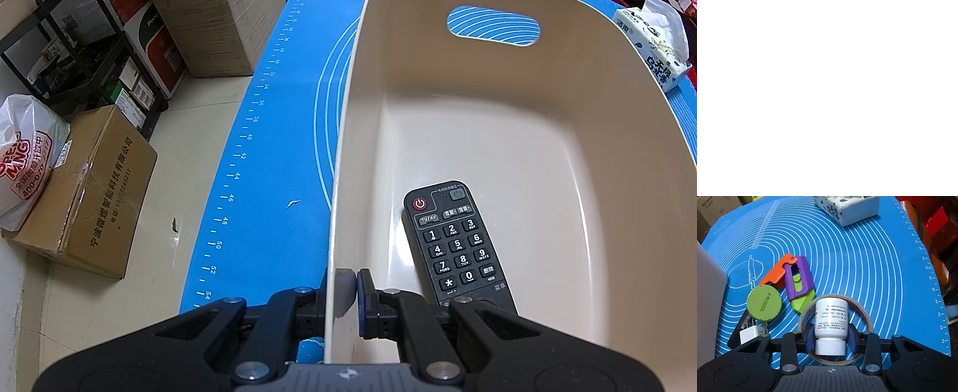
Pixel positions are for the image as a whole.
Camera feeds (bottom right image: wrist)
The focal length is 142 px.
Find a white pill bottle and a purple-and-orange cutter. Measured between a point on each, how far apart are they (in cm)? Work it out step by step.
White pill bottle: pixel (832, 318), depth ~ 12.8 cm
Purple-and-orange cutter: pixel (797, 279), depth ~ 19.0 cm
Gap in the image plane ~ 6.5 cm
Depth gap = 19.0 - 12.8 = 6.2 cm
Total distance = sqrt(gap in the image plane**2 + depth gap**2) = sqrt(6.5**2 + 6.2**2) = 9.0 cm
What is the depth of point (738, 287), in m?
0.22
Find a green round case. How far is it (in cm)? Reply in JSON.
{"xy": [764, 302], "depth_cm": 16.7}
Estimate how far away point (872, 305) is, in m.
0.18
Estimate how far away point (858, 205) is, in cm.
21.0
